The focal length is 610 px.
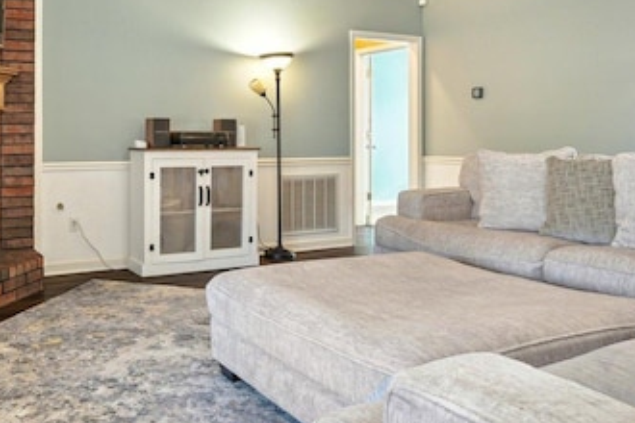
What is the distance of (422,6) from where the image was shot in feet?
19.1

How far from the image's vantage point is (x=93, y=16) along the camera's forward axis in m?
4.02

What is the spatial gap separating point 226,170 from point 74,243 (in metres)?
1.20

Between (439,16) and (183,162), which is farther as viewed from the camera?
(439,16)

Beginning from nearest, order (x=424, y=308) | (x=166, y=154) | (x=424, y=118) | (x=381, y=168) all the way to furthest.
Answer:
(x=424, y=308), (x=166, y=154), (x=424, y=118), (x=381, y=168)

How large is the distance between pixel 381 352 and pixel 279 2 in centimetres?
388

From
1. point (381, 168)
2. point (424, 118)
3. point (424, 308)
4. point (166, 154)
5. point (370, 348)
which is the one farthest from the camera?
point (381, 168)

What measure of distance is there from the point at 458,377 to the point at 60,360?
2.09 m

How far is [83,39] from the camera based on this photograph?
4.00 meters

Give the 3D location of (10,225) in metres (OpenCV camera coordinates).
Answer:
(-1.98, 0.11, 3.73)

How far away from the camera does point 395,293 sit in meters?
2.20

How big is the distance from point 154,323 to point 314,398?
1.47 metres

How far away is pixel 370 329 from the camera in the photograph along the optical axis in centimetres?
180

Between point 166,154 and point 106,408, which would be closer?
point 106,408

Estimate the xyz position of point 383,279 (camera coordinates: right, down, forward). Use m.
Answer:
(0.23, 0.24, 2.38)

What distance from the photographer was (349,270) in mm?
2471

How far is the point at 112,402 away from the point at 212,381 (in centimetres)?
41

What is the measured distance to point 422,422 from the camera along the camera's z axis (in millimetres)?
936

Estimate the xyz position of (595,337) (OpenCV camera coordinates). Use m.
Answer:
(0.76, 0.34, 1.97)

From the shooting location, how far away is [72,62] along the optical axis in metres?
3.97

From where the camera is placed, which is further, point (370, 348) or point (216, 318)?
point (216, 318)

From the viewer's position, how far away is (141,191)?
13.5ft

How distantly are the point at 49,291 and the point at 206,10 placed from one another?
2392 millimetres
